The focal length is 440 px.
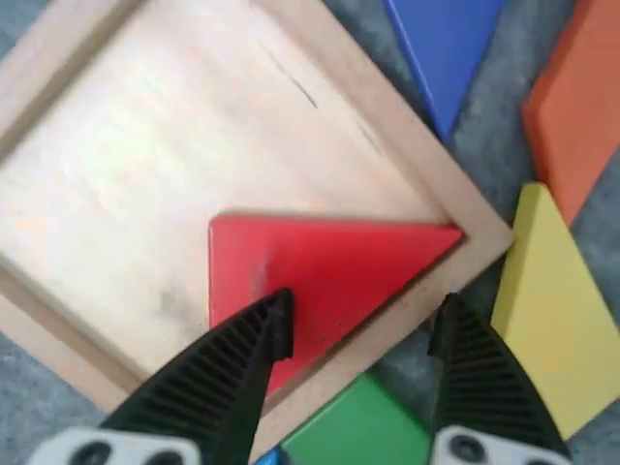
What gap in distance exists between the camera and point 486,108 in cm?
11.7

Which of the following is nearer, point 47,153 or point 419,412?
point 47,153

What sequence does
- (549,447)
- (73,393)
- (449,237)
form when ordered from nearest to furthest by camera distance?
(549,447) < (449,237) < (73,393)

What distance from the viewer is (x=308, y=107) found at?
111 millimetres

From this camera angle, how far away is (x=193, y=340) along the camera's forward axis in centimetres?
13.0

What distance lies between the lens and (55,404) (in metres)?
0.138

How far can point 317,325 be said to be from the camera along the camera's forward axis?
4.88 inches

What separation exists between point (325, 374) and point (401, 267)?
0.122 ft

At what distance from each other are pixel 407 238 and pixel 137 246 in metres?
0.074

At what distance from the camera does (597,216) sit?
124 millimetres

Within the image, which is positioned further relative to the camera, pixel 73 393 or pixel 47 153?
pixel 73 393

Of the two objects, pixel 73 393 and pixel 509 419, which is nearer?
pixel 509 419

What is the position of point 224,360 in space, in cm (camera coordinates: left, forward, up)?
(1.8, 9.7, -3.0)

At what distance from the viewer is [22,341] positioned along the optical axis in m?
0.122

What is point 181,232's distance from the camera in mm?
121

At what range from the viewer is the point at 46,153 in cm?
11.6

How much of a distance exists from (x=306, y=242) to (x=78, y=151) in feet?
0.211

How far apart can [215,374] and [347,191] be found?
0.056m

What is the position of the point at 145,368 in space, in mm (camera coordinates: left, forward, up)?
(47, 131, -42)

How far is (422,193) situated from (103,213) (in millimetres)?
86

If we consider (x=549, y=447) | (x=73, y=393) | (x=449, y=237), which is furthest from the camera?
(x=73, y=393)

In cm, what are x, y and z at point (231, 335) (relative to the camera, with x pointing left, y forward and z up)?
(1.7, 10.4, -2.6)
